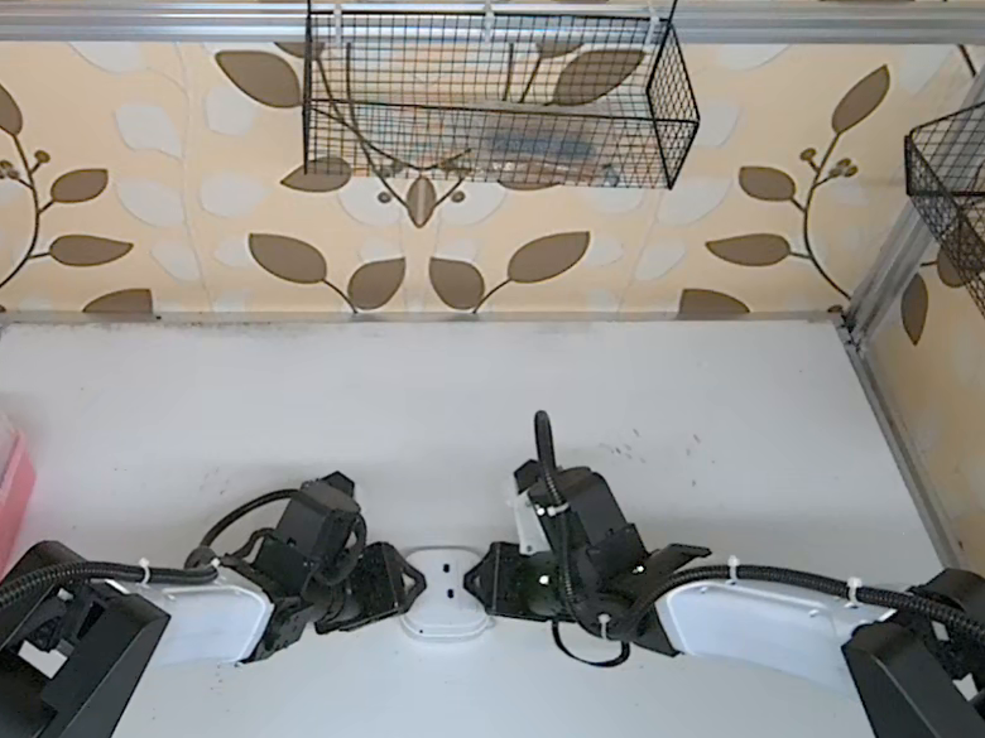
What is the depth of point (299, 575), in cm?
76.1
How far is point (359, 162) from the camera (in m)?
1.103
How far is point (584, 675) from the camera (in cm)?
78.7
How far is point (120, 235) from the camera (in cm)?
116.8
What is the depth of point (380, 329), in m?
1.231
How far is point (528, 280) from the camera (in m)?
1.221
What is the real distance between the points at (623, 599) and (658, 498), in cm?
40.8
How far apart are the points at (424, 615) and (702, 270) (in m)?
0.606
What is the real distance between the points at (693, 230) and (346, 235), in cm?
43.0
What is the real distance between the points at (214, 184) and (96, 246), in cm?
18.6
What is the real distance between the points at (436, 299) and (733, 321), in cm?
39.7
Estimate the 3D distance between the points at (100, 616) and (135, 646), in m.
0.056
